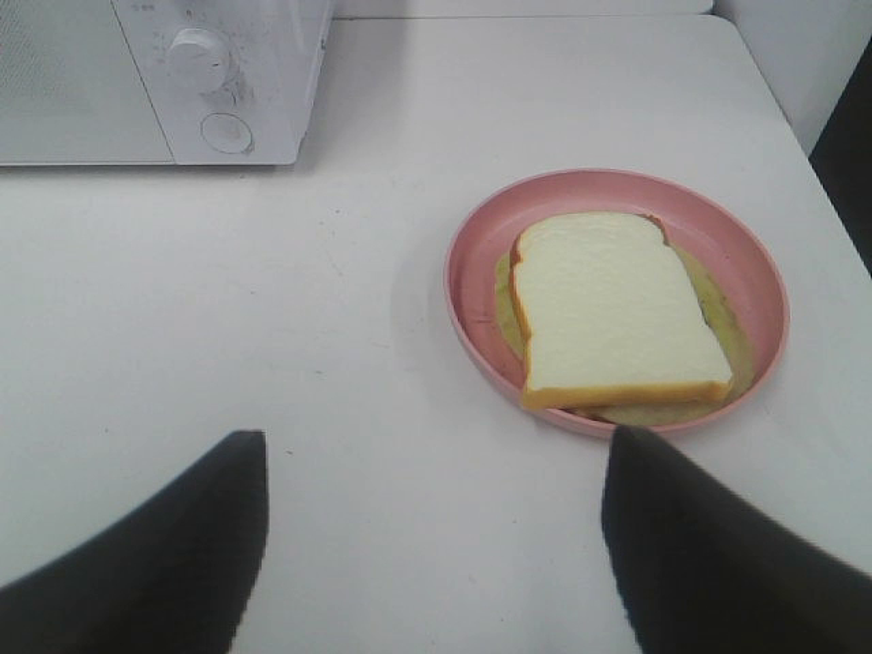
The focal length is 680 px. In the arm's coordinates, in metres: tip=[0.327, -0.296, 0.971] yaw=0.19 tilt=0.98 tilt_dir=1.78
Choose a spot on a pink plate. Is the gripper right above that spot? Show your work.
Pink plate: at (478, 260)
Going straight down, the gripper lands: below the picture
Error right in the picture ≈ 0.031 m
Error up in the picture ≈ 0.242 m
Picture right, in the arm's axes = (cos(yaw), sin(yaw)) = (cos(0.19), sin(0.19)) = (0.982, 0.189)
Picture up, in the arm's axes = (-sin(yaw), cos(yaw)) = (-0.189, 0.982)
Move = error right × picture right + error up × picture up = 0.031 × (0.982, 0.189) + 0.242 × (-0.189, 0.982) = (-0.015, 0.244) m
Target = tip + move = (0.327, -0.296) + (-0.015, 0.244) = (0.312, -0.052) m
Distance to move = √((-0.015)² + 0.244²) = 0.244 m
Lined up (within 0.02 m)? 0.244 ≥ 0.02, so no
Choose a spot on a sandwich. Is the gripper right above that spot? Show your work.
Sandwich: at (619, 314)
Going straight down, the gripper lands: below the picture
Error right in the picture ≈ 0.104 m
Error up in the picture ≈ 0.168 m
Picture right, in the arm's axes = (cos(yaw), sin(yaw)) = (cos(0.19), sin(0.19)) = (0.982, 0.189)
Picture up, in the arm's axes = (-sin(yaw), cos(yaw)) = (-0.189, 0.982)
Move = error right × picture right + error up × picture up = 0.104 × (0.982, 0.189) + 0.168 × (-0.189, 0.982) = (0.070, 0.185) m
Target = tip + move = (0.327, -0.296) + (0.070, 0.185) = (0.397, -0.111) m
Distance to move = √(0.070² + 0.185²) = 0.198 m
Lined up (within 0.02 m)? 0.198 ≥ 0.02, so no
